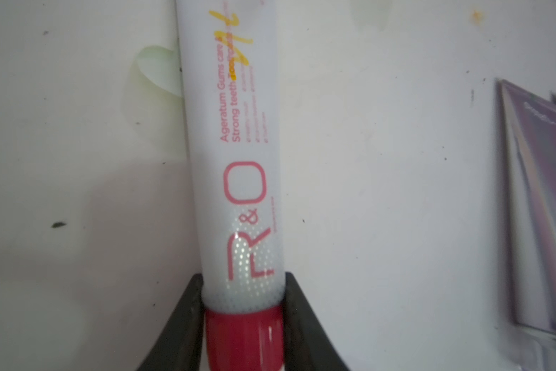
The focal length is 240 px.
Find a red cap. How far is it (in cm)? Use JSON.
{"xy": [244, 338], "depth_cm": 7.5}
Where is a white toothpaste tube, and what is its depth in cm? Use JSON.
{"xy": [235, 123], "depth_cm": 8.8}
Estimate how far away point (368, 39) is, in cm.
13.4
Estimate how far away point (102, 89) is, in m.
0.100
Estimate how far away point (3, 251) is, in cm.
8.5
